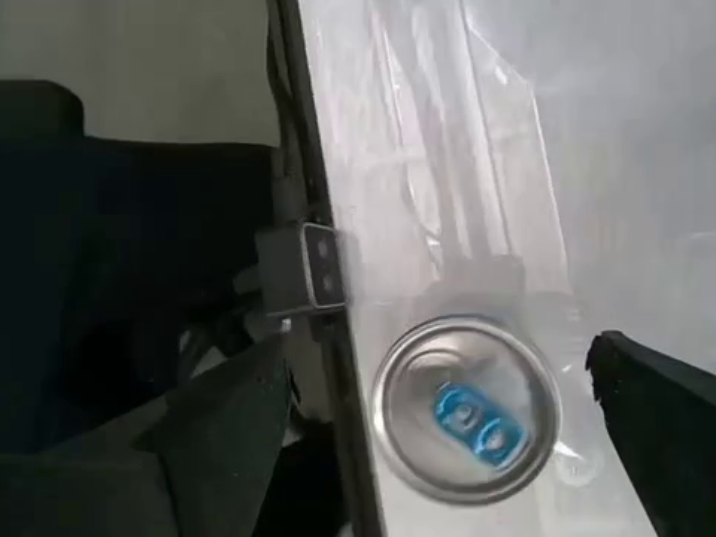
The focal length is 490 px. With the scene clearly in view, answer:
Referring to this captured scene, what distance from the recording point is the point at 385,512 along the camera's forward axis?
0.889 ft

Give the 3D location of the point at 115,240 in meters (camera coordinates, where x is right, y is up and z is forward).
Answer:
(-0.214, 0.025, 0.448)

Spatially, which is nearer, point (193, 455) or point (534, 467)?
point (193, 455)

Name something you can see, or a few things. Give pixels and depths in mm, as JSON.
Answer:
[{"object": "lone blue-tabbed can", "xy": [466, 409], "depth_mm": 244}, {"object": "dark frame rail", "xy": [303, 134], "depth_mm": 289}]

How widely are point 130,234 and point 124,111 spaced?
100.0 centimetres

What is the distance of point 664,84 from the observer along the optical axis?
0.23 m

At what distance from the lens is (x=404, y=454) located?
0.834ft

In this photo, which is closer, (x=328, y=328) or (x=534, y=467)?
(x=534, y=467)

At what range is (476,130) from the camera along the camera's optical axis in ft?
0.86

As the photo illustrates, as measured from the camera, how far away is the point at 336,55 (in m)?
0.28

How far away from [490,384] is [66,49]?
1523 millimetres

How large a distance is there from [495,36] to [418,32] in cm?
4.4

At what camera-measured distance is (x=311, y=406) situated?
11.22 inches

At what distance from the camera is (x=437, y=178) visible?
0.874 feet

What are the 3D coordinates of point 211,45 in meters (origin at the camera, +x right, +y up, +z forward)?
(-0.360, 0.552, 1.225)

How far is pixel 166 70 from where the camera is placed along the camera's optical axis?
4.131ft

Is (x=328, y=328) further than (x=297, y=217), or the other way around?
(x=328, y=328)

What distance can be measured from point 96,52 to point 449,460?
1.46m
